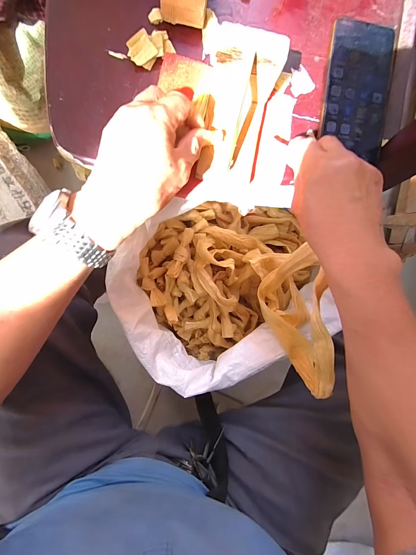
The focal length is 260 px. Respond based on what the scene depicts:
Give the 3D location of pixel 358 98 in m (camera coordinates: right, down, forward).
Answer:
(0.173, -0.206, 0.305)

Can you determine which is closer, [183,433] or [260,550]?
[260,550]

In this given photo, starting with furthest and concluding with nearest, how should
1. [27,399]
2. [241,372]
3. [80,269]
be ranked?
[241,372]
[27,399]
[80,269]

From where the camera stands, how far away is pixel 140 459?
33.1 cm

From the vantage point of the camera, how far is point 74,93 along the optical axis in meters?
0.290

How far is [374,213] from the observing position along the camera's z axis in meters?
0.228

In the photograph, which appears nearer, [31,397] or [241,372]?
[31,397]

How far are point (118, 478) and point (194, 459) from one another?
0.349 feet

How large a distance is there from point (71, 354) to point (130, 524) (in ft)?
0.566

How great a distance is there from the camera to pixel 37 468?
0.295 meters

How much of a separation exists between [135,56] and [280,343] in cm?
37.9

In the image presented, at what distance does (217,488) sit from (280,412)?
12.8cm

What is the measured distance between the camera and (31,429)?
28.5cm

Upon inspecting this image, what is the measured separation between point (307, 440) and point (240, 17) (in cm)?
52.0

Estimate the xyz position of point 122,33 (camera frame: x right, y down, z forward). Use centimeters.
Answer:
(-9.4, -27.0, 29.3)

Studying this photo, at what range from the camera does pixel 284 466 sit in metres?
0.354

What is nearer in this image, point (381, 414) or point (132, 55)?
point (381, 414)

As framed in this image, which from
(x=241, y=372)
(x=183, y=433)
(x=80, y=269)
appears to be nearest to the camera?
(x=80, y=269)

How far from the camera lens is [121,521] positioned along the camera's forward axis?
220mm

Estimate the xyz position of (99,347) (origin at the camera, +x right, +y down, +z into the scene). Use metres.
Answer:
(-0.299, 0.195, 0.734)

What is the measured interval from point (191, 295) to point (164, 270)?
0.180 feet

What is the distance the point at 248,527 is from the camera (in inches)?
10.36

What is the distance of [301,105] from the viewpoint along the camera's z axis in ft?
1.022
